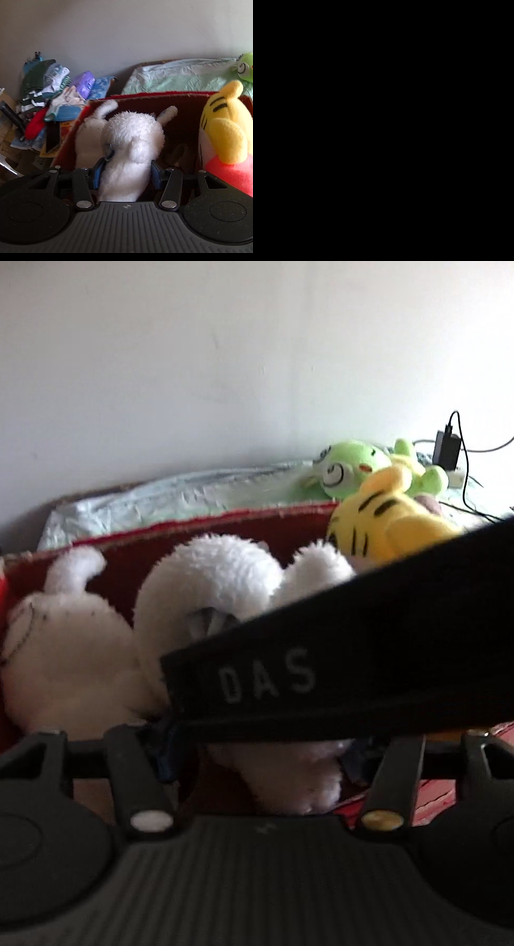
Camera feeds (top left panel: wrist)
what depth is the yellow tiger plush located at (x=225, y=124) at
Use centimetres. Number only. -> 10.5
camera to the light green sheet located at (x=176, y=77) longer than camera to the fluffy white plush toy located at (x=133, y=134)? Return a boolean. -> true
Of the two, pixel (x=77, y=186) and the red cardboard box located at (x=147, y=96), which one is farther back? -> red cardboard box located at (x=147, y=96)
